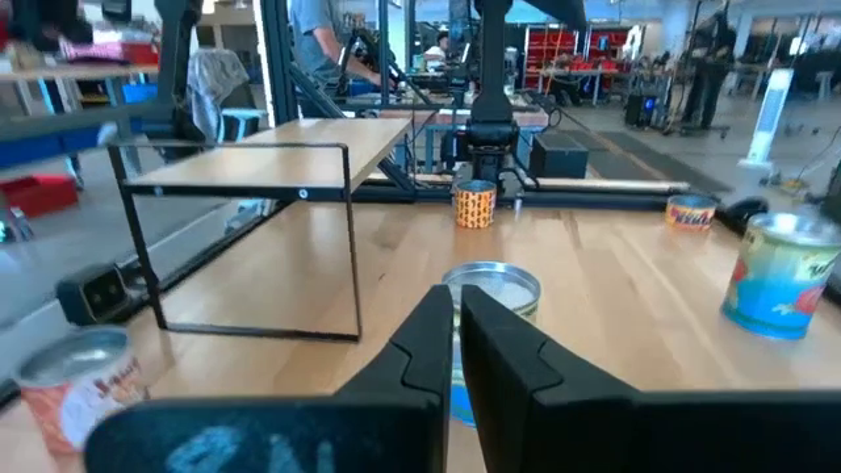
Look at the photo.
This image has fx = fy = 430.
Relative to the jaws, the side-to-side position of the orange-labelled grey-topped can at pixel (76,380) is 23.2 centimeters to the left.
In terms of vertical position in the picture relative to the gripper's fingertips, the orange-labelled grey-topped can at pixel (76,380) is further down.
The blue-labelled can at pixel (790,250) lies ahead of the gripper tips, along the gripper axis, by 23.6 centimeters.
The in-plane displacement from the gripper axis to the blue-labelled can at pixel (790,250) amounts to 30.3 centimeters to the right and 8.6 centimeters down.
